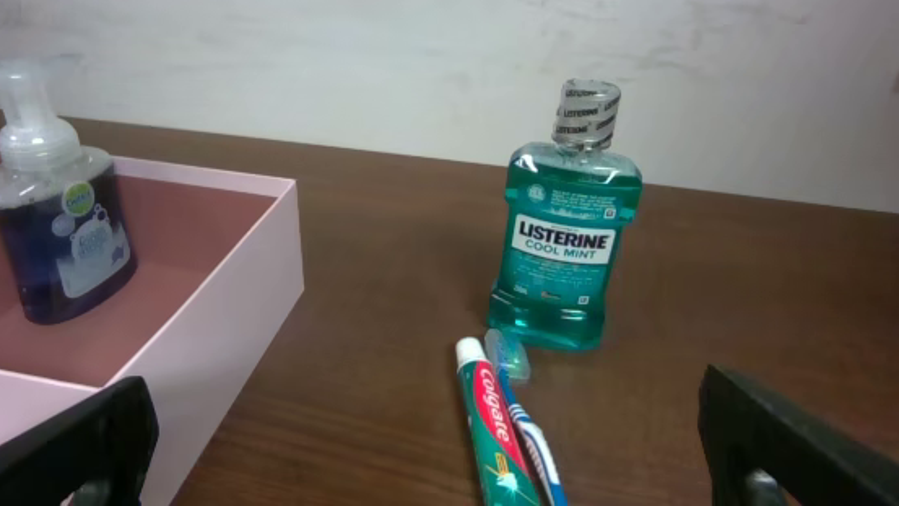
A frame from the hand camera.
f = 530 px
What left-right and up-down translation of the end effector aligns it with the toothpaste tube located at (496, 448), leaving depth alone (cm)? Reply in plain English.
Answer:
Needs 4.5 centimetres right and 14.9 centimetres down to point at the toothpaste tube located at (496, 448).
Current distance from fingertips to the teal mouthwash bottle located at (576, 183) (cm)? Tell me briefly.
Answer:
Around 23.0 centimetres to the teal mouthwash bottle located at (576, 183).
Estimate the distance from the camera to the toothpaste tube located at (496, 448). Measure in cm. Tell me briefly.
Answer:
Maybe 26.6 centimetres.
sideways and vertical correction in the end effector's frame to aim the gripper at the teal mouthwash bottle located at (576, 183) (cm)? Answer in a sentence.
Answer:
The alignment correction needed for the teal mouthwash bottle located at (576, 183) in the tool frame is 9.4 centimetres right and 3.8 centimetres down.
